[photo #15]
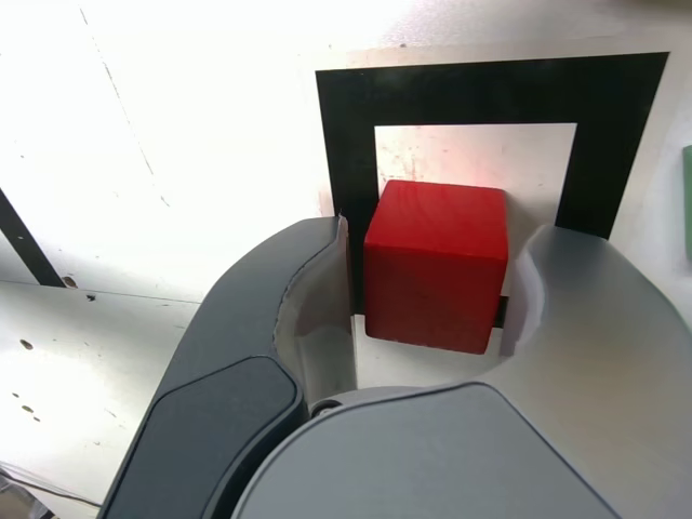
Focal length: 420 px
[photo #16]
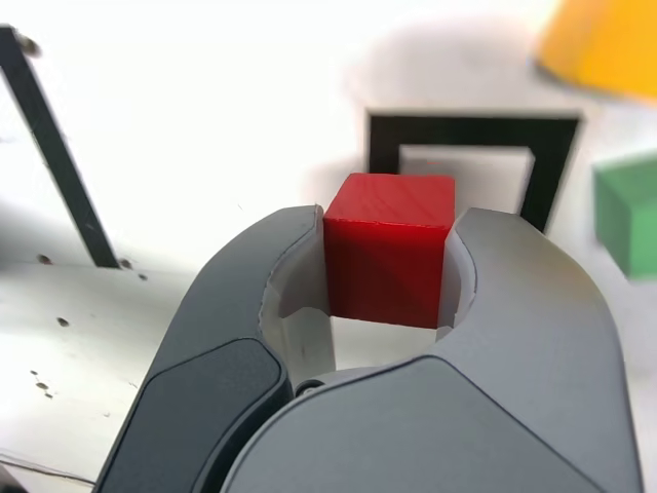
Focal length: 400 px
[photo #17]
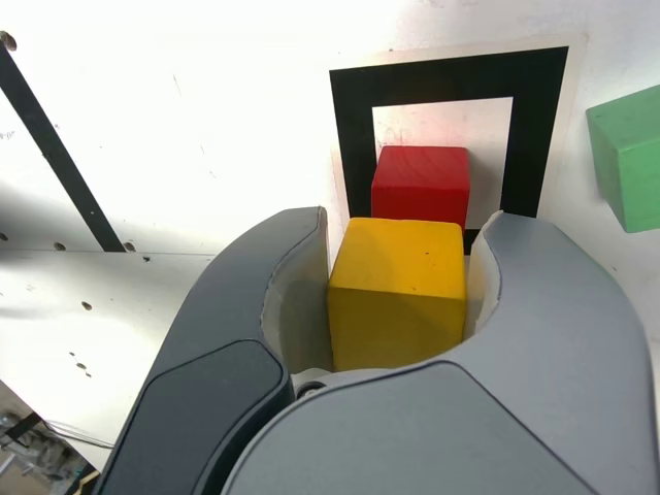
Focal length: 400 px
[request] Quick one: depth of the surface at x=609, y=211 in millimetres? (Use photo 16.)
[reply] 184 mm.
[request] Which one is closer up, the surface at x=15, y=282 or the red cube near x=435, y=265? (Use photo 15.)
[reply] The red cube near x=435, y=265.
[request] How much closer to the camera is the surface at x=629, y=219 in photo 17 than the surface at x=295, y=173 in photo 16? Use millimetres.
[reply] 62 mm.
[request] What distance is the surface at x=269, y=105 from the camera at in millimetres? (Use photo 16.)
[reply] 197 mm.
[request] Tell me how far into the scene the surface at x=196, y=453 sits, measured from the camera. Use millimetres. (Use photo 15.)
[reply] 63 mm.
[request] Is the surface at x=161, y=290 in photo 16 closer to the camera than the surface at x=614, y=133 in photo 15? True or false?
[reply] False.
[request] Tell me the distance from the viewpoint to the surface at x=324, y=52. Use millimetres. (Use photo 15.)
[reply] 130 mm.
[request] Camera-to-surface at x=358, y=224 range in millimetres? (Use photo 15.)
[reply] 166 mm.
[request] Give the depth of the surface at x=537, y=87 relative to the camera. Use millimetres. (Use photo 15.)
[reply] 122 mm.
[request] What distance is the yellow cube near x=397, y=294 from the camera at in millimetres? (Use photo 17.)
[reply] 111 mm.
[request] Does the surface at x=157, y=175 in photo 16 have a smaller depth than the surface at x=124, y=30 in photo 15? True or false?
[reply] False.
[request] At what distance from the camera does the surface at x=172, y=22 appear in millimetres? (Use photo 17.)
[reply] 183 mm.
